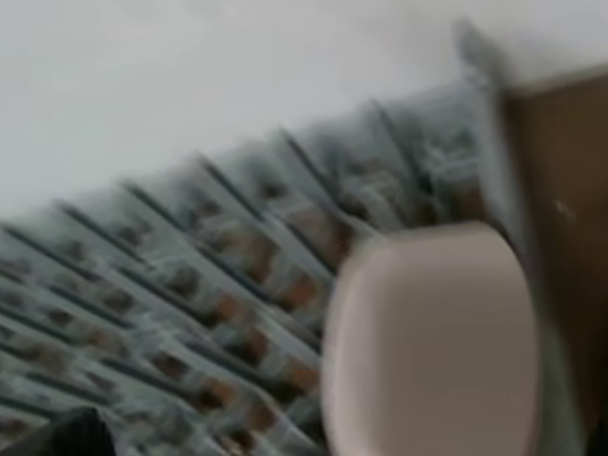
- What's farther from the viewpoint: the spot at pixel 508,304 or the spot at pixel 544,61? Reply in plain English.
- I think the spot at pixel 544,61.
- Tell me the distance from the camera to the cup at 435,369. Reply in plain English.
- That's 19.2 cm.
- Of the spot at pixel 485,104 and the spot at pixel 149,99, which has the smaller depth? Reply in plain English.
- Should be the spot at pixel 485,104.
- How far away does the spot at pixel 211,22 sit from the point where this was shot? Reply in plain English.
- Approximately 34.6 cm.
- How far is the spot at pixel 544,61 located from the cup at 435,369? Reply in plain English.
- approx 24.9 cm
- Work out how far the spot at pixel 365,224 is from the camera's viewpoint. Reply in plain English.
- Depth: 35.0 cm.
